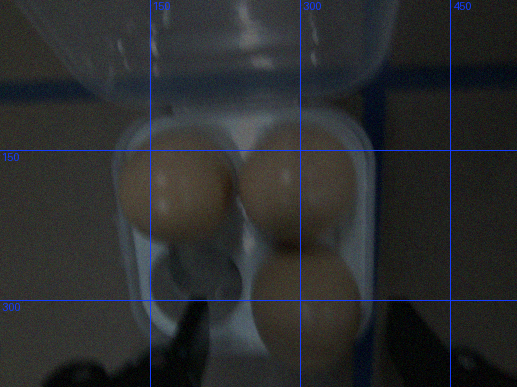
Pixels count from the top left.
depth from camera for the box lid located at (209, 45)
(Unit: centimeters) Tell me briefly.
About 17.0 cm from the camera.
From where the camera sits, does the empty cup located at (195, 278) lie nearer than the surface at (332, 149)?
no
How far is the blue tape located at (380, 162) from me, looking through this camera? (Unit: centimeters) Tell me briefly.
About 17.3 cm.
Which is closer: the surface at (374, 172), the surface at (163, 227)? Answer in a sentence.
I'd say the surface at (163, 227).
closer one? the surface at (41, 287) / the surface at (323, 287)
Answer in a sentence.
The surface at (323, 287) is closer.
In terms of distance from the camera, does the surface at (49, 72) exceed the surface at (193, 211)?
yes
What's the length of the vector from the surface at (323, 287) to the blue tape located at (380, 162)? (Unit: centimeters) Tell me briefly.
Best guess: 7.2 cm.
